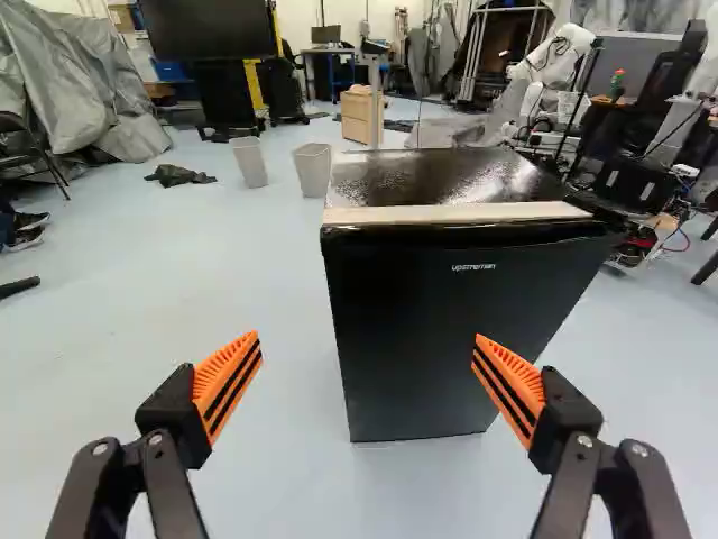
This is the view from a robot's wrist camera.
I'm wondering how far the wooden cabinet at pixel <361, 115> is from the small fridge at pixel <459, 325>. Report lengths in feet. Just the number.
11.1

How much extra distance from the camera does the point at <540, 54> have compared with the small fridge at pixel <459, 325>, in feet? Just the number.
4.4

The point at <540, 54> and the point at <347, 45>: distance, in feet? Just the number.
17.8

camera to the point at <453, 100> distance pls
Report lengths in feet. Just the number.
20.2

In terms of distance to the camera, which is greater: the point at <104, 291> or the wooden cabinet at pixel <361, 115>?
wooden cabinet at pixel <361, 115>

